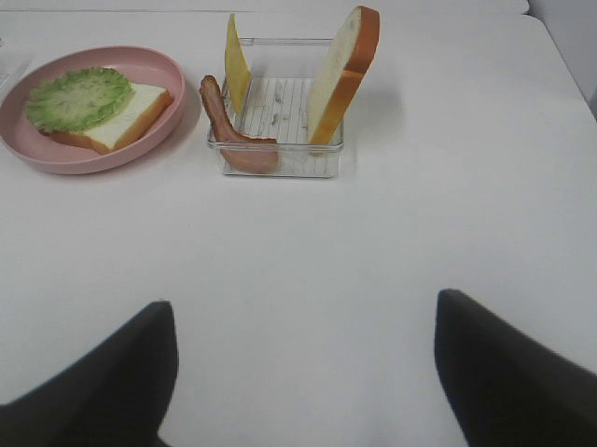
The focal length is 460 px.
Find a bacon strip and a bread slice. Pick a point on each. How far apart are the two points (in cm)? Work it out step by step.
Bacon strip: at (256, 162), depth ≈ 46.6 cm
Bread slice: at (121, 130), depth ≈ 49.5 cm
Difference in the image plane ≈ 14.8 cm
Depth difference = 49.5 - 46.6 = 2.9 cm
Total distance = √(difference in the image plane² + depth difference²) = √(14.8² + 2.9²) = 15.1 cm
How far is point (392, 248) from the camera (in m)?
0.419
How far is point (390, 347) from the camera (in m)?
0.360
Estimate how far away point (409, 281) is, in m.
0.396
